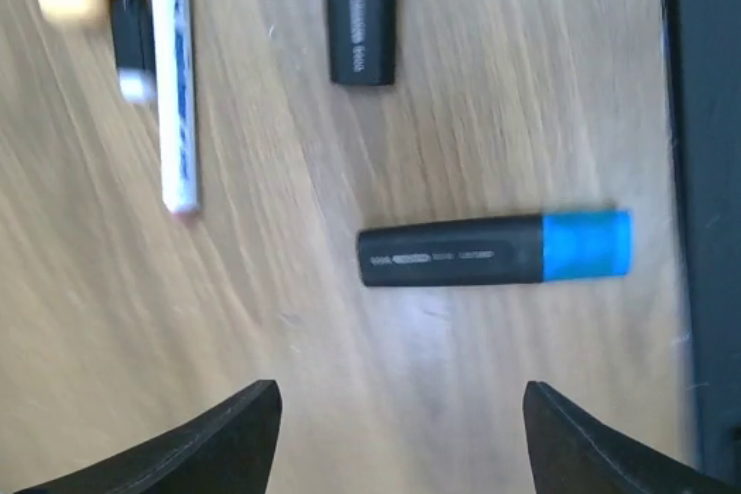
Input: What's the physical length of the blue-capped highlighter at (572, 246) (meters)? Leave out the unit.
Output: 0.10
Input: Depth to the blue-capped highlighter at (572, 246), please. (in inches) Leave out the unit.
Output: 8
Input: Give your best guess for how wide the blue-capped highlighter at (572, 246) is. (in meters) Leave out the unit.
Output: 0.03
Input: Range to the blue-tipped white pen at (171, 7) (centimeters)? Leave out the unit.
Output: 20
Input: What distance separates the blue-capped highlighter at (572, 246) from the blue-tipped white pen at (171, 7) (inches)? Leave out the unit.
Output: 7
